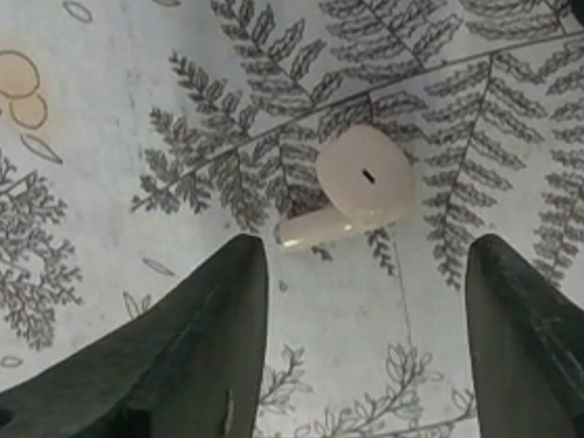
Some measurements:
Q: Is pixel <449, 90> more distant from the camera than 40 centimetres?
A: no
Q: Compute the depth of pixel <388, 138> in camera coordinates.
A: Close to 16.2 centimetres.
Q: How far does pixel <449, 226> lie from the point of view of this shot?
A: Depth: 16.5 centimetres.
